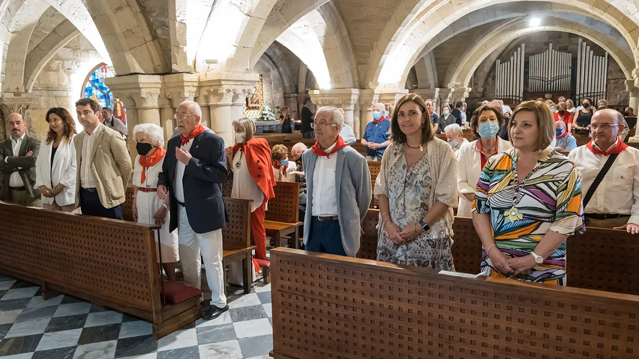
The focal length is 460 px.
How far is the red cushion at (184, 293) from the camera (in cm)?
341.0
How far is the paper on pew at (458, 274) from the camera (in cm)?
205.7
